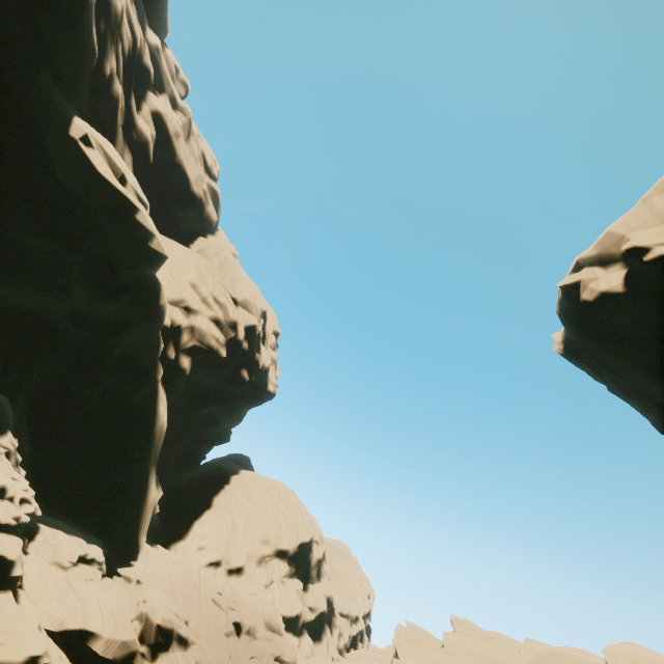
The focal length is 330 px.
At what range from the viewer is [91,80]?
2212 cm

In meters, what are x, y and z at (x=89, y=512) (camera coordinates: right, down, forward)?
(-13.90, 10.33, 19.05)

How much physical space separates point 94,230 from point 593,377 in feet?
93.7

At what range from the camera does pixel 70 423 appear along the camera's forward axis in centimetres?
1864

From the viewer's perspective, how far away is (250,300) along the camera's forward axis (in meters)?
40.8

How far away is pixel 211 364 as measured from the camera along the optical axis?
106 ft

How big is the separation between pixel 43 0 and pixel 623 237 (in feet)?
89.3

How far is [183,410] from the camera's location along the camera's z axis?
32.6 meters

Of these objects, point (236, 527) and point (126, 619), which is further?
point (236, 527)

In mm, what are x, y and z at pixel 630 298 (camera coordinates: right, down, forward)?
(11055, -1250, 12305)

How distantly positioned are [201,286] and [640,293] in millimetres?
30763

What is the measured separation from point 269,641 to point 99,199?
2827 cm

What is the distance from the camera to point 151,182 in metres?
34.4

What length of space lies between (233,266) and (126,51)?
21494 millimetres

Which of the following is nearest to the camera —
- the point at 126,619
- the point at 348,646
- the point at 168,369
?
the point at 126,619

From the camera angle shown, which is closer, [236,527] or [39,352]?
[39,352]

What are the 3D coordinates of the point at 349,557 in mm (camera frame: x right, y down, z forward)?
(3079, 40590, 59719)

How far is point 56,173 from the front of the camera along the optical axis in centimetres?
1650

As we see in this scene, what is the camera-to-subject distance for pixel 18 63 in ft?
46.6

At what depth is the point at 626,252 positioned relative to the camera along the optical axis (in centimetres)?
1300

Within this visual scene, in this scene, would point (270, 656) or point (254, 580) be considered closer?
point (270, 656)

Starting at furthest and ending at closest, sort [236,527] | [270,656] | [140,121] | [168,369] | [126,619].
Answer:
1. [140,121]
2. [236,527]
3. [168,369]
4. [270,656]
5. [126,619]

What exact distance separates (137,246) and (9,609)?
1631cm
